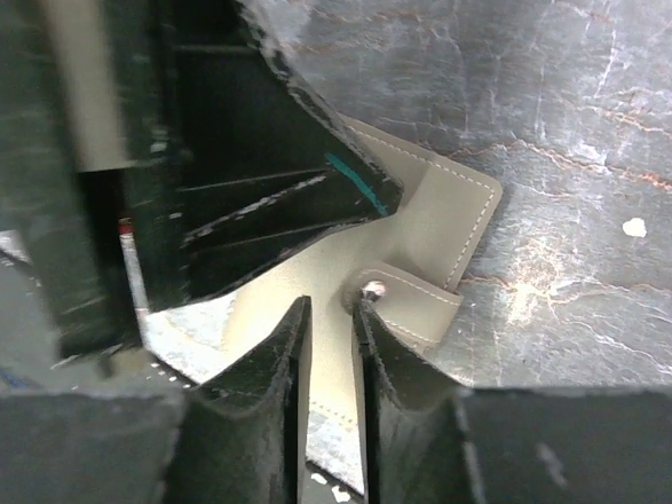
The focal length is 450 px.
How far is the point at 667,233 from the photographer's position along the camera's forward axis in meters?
0.149

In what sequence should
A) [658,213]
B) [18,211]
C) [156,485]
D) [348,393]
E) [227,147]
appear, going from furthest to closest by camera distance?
1. [348,393]
2. [658,213]
3. [227,147]
4. [18,211]
5. [156,485]

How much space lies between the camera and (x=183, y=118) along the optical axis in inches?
3.64

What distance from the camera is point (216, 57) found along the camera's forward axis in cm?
8.2

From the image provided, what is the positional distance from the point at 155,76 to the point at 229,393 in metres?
0.051

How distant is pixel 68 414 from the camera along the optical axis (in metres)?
0.033

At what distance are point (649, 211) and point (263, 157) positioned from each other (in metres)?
0.130

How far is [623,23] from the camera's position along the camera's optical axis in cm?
14.5

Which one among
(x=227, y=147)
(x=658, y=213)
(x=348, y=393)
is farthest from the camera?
(x=348, y=393)

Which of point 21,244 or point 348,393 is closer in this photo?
point 21,244

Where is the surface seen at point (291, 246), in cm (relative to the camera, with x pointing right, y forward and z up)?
(-1.3, 13.1, 0.1)

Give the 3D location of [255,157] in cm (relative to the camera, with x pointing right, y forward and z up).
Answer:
(-1.9, 10.9, 2.3)

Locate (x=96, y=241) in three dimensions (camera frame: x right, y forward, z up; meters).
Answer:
(-0.040, 0.075, 0.002)

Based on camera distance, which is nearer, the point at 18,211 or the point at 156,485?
the point at 156,485

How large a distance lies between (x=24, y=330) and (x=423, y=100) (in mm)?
238

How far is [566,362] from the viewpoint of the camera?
164mm

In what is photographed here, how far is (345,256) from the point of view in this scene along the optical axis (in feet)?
0.561

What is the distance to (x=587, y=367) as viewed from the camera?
16.2 cm

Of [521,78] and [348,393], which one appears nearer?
[521,78]

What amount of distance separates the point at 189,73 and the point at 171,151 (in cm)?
1.7

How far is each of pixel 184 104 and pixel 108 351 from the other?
5.0 centimetres

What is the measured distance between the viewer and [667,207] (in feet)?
0.485

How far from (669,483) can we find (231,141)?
9.5 cm
